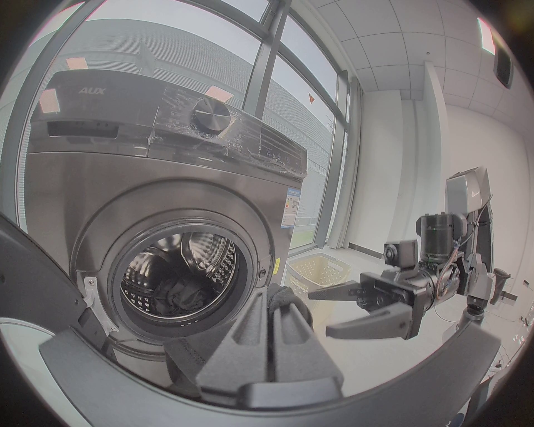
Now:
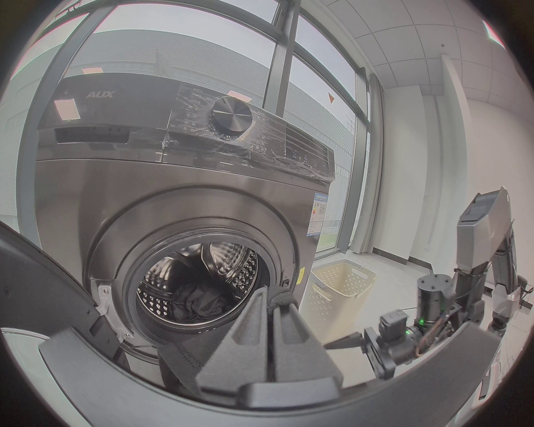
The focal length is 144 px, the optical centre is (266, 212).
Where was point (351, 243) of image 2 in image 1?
[327, 239]
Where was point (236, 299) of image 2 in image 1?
[216, 293]
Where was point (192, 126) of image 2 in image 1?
[176, 124]
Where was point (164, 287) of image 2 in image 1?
[145, 284]
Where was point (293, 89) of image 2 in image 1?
[275, 87]
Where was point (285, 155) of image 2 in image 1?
[260, 153]
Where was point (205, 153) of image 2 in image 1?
[186, 149]
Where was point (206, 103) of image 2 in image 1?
[189, 104]
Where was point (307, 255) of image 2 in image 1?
[282, 246]
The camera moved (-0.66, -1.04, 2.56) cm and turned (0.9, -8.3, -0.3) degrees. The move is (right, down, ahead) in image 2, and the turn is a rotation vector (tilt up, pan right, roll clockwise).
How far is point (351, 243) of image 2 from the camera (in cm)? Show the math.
In image 1: (327, 239)
Lens distortion: too large to triangulate
Depth by eye ≈ 192.3 cm
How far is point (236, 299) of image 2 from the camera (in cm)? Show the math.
In image 1: (216, 293)
Lens distortion: too large to triangulate
Depth by eye ≈ 42.2 cm
